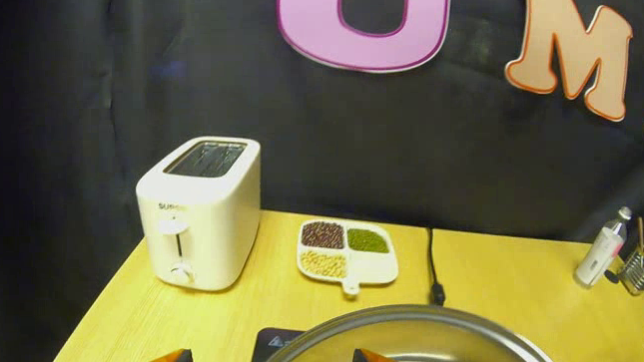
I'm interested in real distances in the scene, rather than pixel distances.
how far is it the spot at <87, 152> to the spot at <32, 222>
0.196 m

How far off is the spot at <276, 242> from whoever took this picture?
0.526 m

Of the spot at <142, 181> and the spot at <82, 185>, is the latter farther from the camera? Answer yes or no.
yes

Tell me the distance from the viewpoint to the spot at <32, 222>.
0.391 m

i need the depth for the spot at <87, 152>
0.508 m

